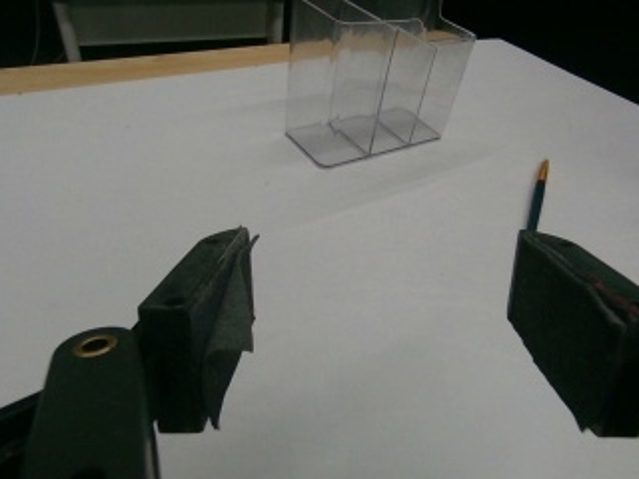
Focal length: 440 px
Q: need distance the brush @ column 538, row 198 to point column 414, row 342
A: Looks like 172 mm.
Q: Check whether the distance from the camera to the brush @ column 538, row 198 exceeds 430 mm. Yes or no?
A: No.
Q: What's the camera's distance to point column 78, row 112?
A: It's 332 mm away.
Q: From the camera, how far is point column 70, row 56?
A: Close to 1421 mm.
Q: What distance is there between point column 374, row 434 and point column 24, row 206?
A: 226 mm or so.
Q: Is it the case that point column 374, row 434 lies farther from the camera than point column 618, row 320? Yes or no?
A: Yes.
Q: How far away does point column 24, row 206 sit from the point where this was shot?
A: It's about 252 mm away.
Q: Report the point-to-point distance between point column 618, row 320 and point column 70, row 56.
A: It comes to 1705 mm.
